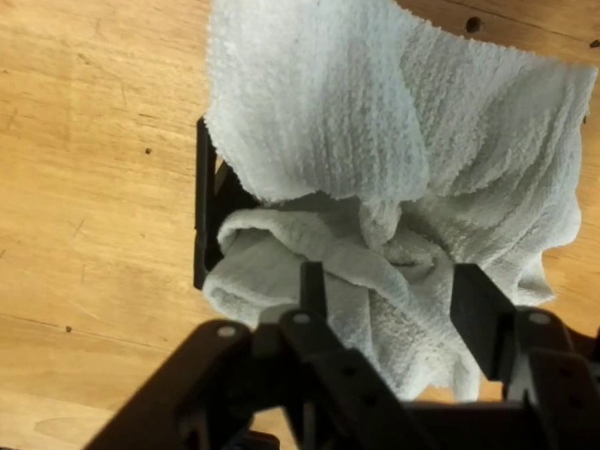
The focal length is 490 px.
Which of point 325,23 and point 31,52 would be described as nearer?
point 325,23

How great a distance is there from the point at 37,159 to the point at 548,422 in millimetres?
352

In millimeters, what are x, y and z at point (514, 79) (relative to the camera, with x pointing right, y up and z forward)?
(80, 55, 184)

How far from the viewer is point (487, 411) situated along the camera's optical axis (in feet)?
0.311

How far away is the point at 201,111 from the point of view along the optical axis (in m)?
0.326

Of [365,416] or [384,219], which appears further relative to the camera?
[384,219]

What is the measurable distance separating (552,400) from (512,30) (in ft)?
0.903

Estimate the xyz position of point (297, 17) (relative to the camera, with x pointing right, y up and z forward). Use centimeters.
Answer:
(-0.1, 6.7, 15.8)

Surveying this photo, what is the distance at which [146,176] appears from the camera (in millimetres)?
345

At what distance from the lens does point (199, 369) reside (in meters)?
0.103

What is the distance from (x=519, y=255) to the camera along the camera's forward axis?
0.652 ft

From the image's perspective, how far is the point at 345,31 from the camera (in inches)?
6.30

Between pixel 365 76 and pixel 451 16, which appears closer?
pixel 365 76

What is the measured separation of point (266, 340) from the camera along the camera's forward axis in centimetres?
12.3

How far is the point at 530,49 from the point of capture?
30.6 centimetres

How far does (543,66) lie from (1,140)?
333 millimetres

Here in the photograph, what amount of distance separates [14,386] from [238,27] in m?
0.404
